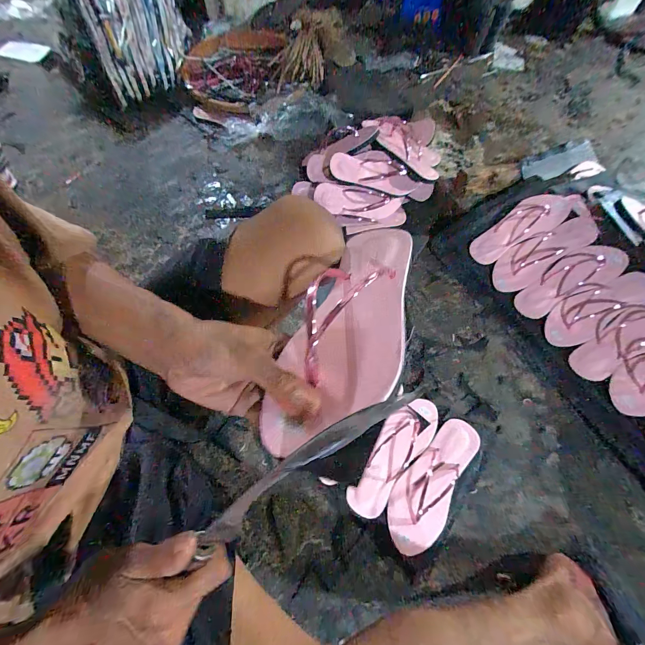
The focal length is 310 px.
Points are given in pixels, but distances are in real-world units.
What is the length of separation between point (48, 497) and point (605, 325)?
0.924 m

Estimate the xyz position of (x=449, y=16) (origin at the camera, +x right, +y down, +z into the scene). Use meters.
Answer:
(0.372, -0.893, 0.897)

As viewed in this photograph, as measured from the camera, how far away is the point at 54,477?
269mm

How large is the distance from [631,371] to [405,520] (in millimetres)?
529

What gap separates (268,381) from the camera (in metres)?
0.226

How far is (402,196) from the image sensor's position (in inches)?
31.22

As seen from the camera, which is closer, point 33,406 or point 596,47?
point 33,406

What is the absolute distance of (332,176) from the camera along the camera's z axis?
782 mm

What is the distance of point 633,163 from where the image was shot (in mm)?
987

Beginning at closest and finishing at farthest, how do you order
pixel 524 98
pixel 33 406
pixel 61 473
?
pixel 33 406 → pixel 61 473 → pixel 524 98

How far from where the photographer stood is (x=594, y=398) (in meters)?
0.617

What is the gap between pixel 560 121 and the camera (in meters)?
1.085

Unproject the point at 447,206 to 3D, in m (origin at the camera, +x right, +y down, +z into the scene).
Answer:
(0.323, -0.299, 0.790)

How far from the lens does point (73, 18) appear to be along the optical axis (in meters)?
1.134

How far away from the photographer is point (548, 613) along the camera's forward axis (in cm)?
43.3

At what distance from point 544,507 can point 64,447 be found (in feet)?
2.415

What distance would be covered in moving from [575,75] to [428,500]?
64.63 inches

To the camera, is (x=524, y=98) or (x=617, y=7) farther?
(x=617, y=7)

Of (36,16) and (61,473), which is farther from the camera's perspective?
(36,16)

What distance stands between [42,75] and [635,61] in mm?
2444

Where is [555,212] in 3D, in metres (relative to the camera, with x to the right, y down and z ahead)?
(0.539, -0.255, 0.711)

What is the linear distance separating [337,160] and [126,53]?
0.980 metres

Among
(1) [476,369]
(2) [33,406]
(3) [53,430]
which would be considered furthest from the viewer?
(1) [476,369]
